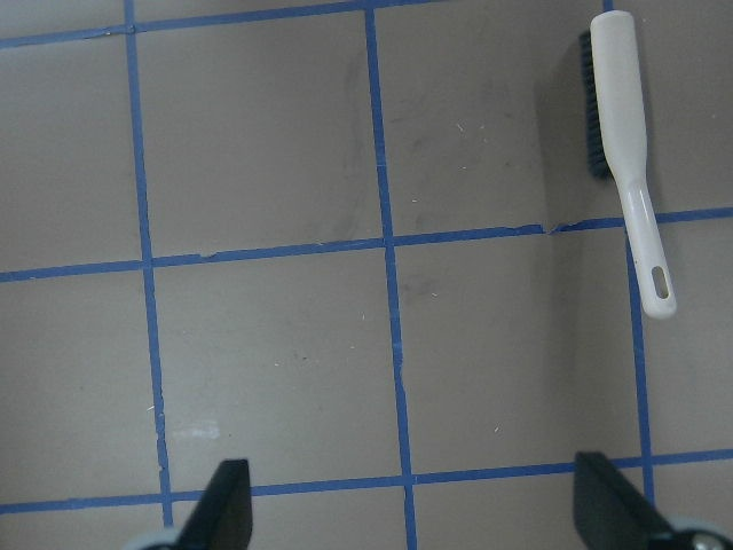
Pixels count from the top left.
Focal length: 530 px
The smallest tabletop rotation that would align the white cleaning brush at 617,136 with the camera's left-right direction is 83°.
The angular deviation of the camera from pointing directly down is 2°.
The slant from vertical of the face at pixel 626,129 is 86°.
